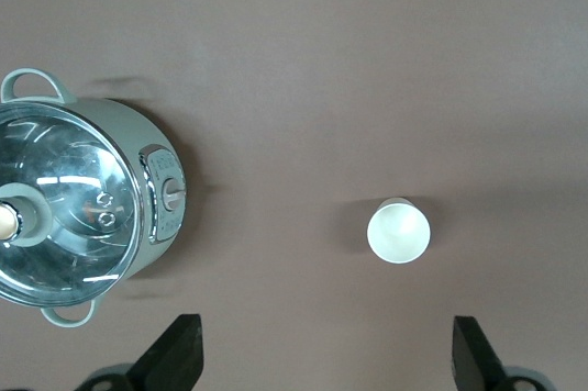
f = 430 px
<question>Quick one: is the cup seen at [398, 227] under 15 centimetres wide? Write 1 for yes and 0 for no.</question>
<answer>1</answer>
